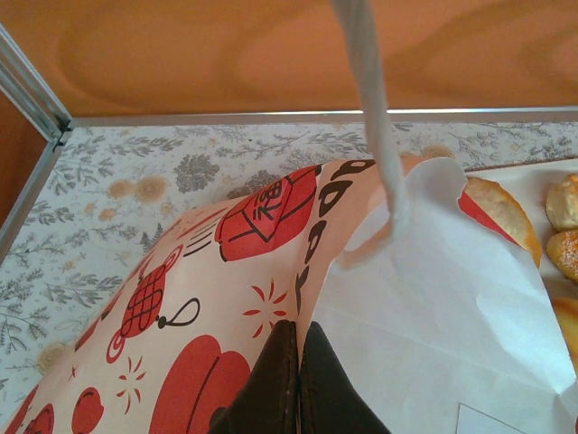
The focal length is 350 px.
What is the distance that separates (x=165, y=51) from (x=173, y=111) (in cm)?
9.9

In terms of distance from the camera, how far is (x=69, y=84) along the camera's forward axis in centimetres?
50.2

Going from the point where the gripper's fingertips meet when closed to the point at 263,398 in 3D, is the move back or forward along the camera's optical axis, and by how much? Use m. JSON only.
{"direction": "back", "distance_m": 0.038}

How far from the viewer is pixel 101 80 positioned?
495 mm

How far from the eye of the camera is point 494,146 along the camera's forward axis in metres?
0.43

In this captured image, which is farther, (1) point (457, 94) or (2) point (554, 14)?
(1) point (457, 94)

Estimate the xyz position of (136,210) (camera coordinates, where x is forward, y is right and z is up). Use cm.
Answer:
(42.2, -18.3, 0.7)

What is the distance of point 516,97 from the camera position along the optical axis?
47.5cm

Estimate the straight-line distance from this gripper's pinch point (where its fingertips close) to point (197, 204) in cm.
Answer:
34.6

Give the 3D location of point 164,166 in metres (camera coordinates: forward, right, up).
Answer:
(0.456, -0.162, 0.064)

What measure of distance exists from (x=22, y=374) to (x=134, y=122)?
343mm

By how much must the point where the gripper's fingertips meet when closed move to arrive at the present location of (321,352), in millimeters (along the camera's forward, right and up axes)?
(-23, 5, 5)

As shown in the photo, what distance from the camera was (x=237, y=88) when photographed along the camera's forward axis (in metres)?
0.49

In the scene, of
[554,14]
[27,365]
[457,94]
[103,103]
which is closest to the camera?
[27,365]

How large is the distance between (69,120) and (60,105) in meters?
0.03

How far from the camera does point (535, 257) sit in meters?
0.30

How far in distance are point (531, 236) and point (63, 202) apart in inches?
20.14

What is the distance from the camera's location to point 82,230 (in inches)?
16.24

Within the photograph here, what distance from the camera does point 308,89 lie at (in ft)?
1.60

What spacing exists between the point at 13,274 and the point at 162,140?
0.768 feet

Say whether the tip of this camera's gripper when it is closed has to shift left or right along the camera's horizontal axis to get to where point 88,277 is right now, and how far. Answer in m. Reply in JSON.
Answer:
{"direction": "left", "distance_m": 0.220}

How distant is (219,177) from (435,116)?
0.980ft

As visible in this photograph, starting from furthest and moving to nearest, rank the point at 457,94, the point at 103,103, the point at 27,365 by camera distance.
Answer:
the point at 103,103, the point at 457,94, the point at 27,365

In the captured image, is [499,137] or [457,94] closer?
[499,137]

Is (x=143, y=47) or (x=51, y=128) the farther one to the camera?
(x=51, y=128)

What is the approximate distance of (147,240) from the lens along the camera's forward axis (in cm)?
39.8

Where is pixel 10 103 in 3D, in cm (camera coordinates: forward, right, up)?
(48.6, -38.9, 15.7)
